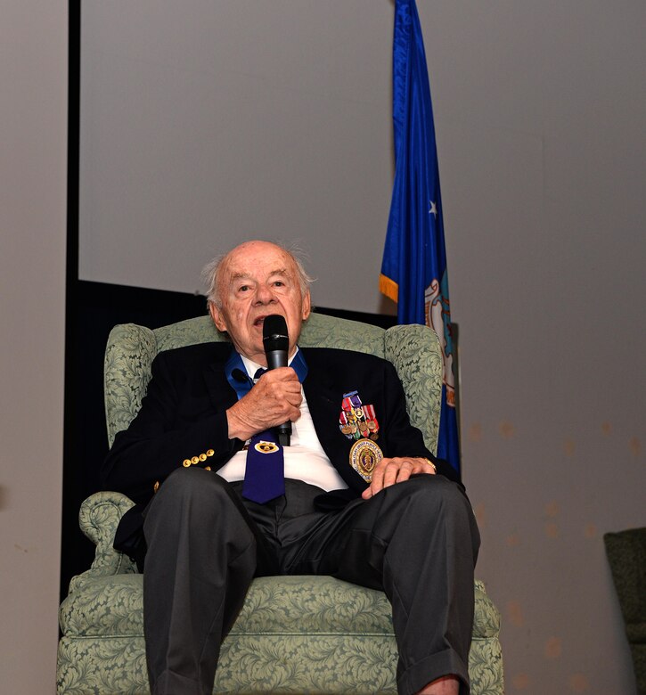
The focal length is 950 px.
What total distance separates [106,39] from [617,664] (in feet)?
11.2

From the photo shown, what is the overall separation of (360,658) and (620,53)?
3.91 m

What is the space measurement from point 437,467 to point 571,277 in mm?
2615

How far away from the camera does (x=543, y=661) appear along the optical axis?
407 cm

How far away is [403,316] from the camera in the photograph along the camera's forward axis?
3439mm

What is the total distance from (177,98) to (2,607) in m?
1.86

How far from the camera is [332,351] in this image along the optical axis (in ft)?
8.08

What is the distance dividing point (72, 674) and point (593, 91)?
388cm

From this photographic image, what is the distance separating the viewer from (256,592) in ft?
6.02

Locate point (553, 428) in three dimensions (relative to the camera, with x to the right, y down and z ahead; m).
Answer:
(1.05, 0.37, 4.31)

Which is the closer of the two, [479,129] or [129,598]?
[129,598]

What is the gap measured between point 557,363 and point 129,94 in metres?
2.27

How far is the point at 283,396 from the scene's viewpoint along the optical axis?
2.04 meters

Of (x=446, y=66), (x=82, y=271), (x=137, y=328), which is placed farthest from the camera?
(x=446, y=66)

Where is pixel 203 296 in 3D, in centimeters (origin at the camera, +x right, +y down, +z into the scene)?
(-43, -18, 339)

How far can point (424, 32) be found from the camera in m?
4.12

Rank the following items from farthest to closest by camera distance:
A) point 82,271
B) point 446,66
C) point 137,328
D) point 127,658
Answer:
point 446,66 → point 82,271 → point 137,328 → point 127,658

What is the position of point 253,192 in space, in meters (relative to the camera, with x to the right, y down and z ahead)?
(-0.27, -0.59, 3.61)

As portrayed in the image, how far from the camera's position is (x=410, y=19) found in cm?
362

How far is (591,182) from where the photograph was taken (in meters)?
4.61

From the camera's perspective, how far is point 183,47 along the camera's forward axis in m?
3.51

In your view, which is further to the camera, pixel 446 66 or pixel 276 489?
pixel 446 66

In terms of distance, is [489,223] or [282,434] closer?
[282,434]
